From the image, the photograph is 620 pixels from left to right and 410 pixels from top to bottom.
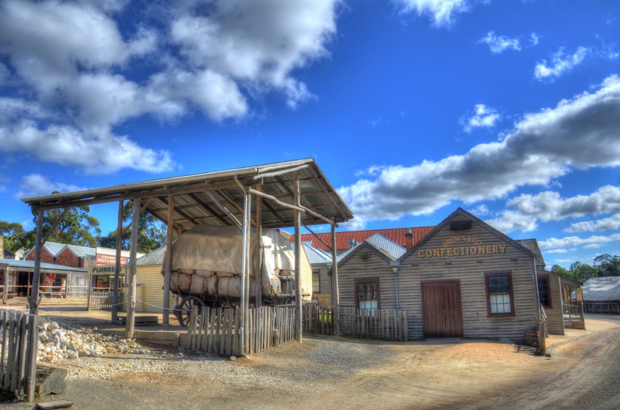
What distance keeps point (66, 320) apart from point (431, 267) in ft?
45.5

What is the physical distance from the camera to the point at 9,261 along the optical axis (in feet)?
109

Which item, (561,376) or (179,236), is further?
(179,236)

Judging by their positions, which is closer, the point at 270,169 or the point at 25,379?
the point at 25,379

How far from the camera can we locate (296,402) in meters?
8.01

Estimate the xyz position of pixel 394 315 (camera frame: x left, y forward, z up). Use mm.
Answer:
(-3447, 19140, -4490)

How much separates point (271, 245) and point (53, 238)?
62.5m

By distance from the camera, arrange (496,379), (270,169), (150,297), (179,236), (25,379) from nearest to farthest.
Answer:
(25,379) < (496,379) < (270,169) < (179,236) < (150,297)

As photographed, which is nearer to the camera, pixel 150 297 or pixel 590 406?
pixel 590 406

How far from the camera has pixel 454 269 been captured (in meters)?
19.8

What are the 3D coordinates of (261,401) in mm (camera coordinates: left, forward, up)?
(822, 7999, -3333)

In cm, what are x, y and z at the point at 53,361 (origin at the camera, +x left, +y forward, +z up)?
(511, 938, -312)

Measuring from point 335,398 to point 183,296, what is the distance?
8.52m

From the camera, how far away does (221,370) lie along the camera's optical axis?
1009cm

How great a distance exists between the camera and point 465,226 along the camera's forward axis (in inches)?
774

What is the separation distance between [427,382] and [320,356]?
377 cm

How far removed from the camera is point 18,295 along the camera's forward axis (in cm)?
3800

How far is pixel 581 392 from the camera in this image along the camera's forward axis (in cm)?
917

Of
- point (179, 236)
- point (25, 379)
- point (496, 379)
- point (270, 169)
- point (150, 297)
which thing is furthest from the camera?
point (150, 297)

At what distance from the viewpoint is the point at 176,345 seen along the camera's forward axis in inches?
478

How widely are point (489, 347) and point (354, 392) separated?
29.2 feet

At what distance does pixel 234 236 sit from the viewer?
15.2 meters

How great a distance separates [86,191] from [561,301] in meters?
21.6
